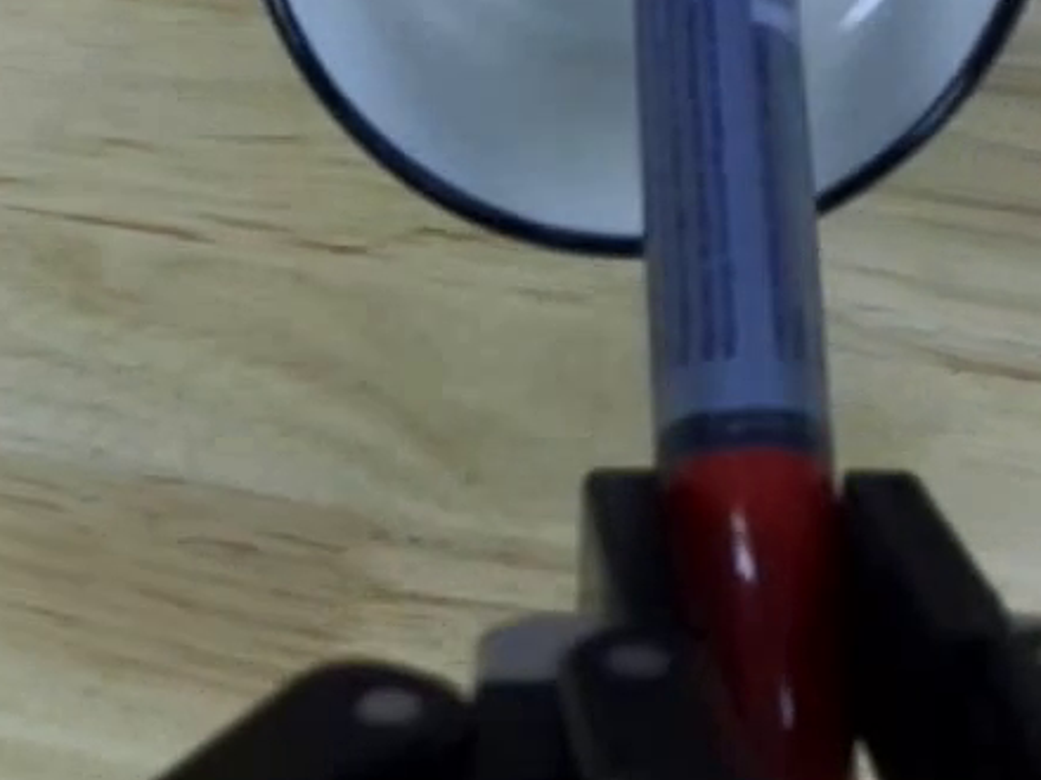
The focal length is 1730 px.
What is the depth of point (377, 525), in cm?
34.5
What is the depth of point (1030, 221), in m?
0.305
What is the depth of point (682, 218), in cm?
18.0
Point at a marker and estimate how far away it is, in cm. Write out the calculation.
Location: (732, 199)
Edge pixels: (647, 290), (817, 279)
Apparent size = √((817 - 647)² + (290 - 279)²) = 170 px
Actual size ≈ 1.7 cm
Depth = focal length × actual size / apparent size = 1730 × 1.7 / 170 = 17.3 cm
